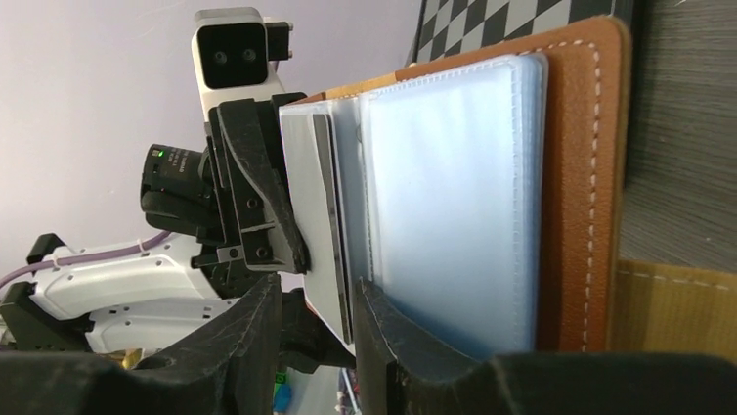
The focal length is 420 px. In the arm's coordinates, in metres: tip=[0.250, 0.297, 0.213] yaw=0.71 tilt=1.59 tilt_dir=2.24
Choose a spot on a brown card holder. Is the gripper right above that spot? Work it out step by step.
Brown card holder: pixel (585, 48)
Going straight down, the gripper lands at: (704, 371)
Offset right in the picture ≈ 0.101 m, ignoring height (the point only appears left of the landing spot because of the viewpoint)
Offset up in the picture ≈ -0.014 m, ignoring height (the point only appears above the landing spot because of the viewpoint)
Picture right, in the arm's axes = (cos(yaw), sin(yaw)) = (cos(0.71), sin(0.71)) = (0.758, 0.652)
Picture up, in the arm's axes = (-sin(yaw), cos(yaw)) = (-0.652, 0.758)
Move = offset right × picture right + offset up × picture up = 0.101 × (0.758, 0.652) + (-0.014) × (-0.652, 0.758) = (0.086, 0.055) m
New position = tip + move = (0.250, 0.297) + (0.086, 0.055) = (0.336, 0.352) m
Distance to move = √(0.086² + 0.055²) = 0.102 m
Lined up (within 0.02 m)? 0.102 ≥ 0.02, so no
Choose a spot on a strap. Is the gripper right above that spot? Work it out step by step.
Strap: pixel (698, 305)
Going straight down, the gripper lands at: (704, 371)
Offset right in the picture ≈ 0.079 m
Offset up in the picture ≈ -0.047 m, ignoring height (the point only appears above the landing spot because of the viewpoint)
Picture right, in the arm's axes = (cos(yaw), sin(yaw)) = (cos(0.71), sin(0.71)) = (0.758, 0.652)
Picture up, in the arm's axes = (-sin(yaw), cos(yaw)) = (-0.652, 0.758)
Move = offset right × picture right + offset up × picture up = 0.079 × (0.758, 0.652) + (-0.047) × (-0.652, 0.758) = (0.091, 0.016) m
New position = tip + move = (0.250, 0.297) + (0.091, 0.016) = (0.341, 0.313) m
Distance to move = √(0.091² + 0.016²) = 0.092 m
Lined up (within 0.02 m)? 0.092 ≥ 0.02, so no
